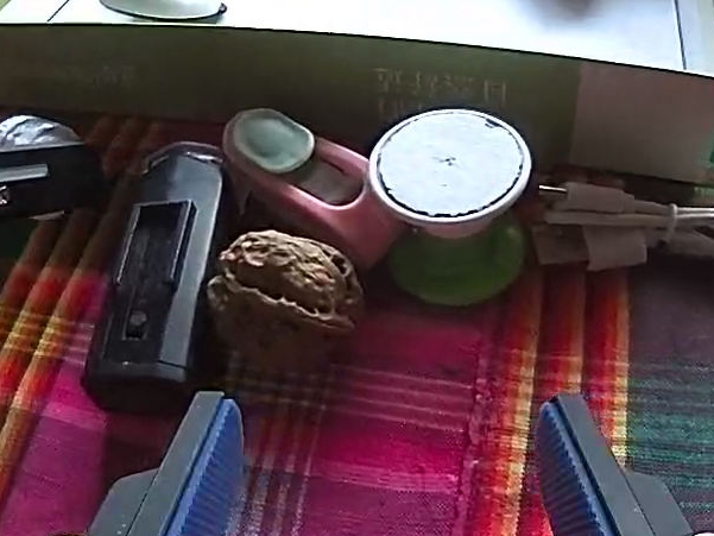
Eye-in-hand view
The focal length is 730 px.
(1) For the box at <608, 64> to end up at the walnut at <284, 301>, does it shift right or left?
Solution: left
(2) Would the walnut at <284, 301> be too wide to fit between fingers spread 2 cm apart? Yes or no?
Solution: yes
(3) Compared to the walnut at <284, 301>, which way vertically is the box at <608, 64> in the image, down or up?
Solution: up
